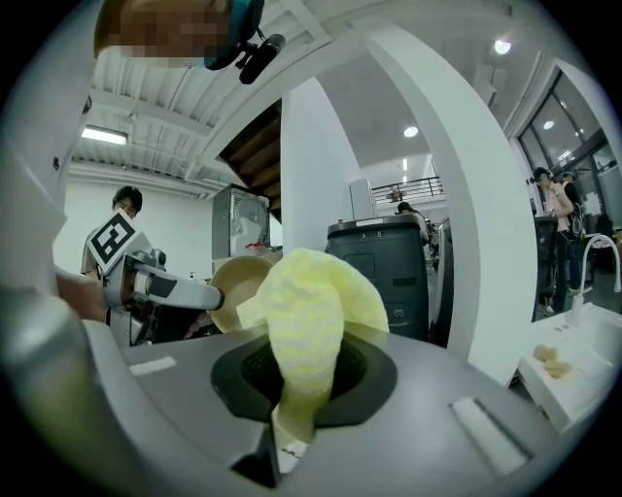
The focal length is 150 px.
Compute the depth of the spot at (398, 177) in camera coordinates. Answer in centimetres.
492.9 cm.
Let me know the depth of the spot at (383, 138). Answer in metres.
3.865 m.
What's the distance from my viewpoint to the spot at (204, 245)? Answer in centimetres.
268.2 cm.
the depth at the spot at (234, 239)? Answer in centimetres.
141.7 cm.
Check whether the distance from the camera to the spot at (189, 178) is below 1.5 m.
Nope.
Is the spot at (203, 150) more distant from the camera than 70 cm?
Yep.
